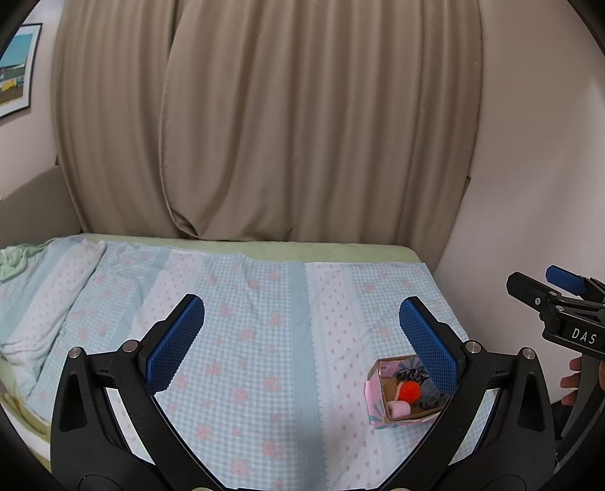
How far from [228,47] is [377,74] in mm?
535

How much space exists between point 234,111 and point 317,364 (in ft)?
2.749

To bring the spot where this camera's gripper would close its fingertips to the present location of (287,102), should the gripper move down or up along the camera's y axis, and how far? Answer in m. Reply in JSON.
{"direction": "up", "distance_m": 0.492}

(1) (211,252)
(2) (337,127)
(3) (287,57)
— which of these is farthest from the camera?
(1) (211,252)

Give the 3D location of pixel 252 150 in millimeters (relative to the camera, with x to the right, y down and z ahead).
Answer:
(-182, -307, 789)

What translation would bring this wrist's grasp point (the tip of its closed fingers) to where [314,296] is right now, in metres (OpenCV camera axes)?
(0.041, 0.178, 0.668)

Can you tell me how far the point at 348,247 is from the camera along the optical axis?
1.064 metres

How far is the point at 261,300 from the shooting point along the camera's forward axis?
767 millimetres

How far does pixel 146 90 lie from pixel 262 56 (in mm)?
489

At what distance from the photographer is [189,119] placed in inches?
27.25

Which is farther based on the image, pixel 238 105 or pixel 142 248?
pixel 142 248

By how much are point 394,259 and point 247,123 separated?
83.3 centimetres

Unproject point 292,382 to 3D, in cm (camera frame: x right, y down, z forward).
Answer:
(-2.6, 38.3, 52.1)

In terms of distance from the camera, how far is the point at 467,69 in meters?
0.622

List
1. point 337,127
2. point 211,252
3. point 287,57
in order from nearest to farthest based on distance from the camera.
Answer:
point 287,57, point 337,127, point 211,252

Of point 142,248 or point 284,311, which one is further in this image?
point 142,248

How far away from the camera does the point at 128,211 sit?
0.874 metres

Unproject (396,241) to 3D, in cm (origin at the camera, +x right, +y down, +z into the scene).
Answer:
(44.5, 2.8, 104.6)

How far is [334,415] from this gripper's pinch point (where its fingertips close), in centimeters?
51.4

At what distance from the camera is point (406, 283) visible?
85.7 cm

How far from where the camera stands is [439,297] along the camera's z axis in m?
0.784

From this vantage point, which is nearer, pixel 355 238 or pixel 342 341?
pixel 342 341

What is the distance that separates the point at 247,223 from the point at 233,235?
3.33 inches

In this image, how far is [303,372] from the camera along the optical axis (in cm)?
54.9

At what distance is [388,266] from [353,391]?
1.909 ft

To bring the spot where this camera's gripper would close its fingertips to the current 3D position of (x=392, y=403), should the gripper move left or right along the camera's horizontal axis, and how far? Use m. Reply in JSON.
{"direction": "right", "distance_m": 0.212}

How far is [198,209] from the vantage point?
86.0 centimetres
